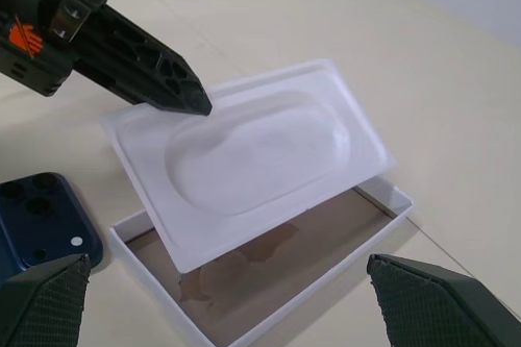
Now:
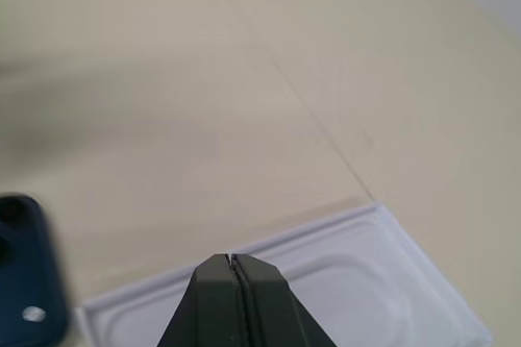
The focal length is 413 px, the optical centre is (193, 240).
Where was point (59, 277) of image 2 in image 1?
[89, 218]
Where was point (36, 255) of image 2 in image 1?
[71, 206]
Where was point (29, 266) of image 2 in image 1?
[67, 212]
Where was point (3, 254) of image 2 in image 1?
[47, 208]
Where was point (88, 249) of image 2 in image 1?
[105, 200]
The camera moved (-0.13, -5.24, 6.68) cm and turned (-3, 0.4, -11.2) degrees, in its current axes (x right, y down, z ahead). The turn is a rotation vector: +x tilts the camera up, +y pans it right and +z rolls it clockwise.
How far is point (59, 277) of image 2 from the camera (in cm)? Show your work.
Same point in image 1: (89, 218)
Lens distortion: small
With the camera's turn undone = (89, 218) rotated by (3, -0.4, 11.2) degrees = (94, 176)
Parallax in y = 176 - 277 = -101 px
Pixels from centre = 176 - 240 = -64 px
Depth = (focal length * move down - pixels from centre * move ahead) / parallax = (413 * (-5.24) - (-64) * 6.68) / (-101) = (-2164.12 - (-427.52)) / (-101) = -1736.6 / (-101) = 17.2 cm
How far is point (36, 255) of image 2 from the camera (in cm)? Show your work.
Same point in image 1: (71, 206)
Lens distortion: small
With the camera's turn undone = (71, 206) rotated by (3, -0.4, 11.2) degrees = (78, 161)
Parallax in y = 161 - 255 = -94 px
Pixels from centre = 161 - 240 = -79 px
Depth = (focal length * move down - pixels from centre * move ahead) / parallax = (413 * (-5.24) - (-79) * 6.68) / (-94) = (-2164.12 - (-527.72)) / (-94) = -1636.4 / (-94) = 17.4 cm
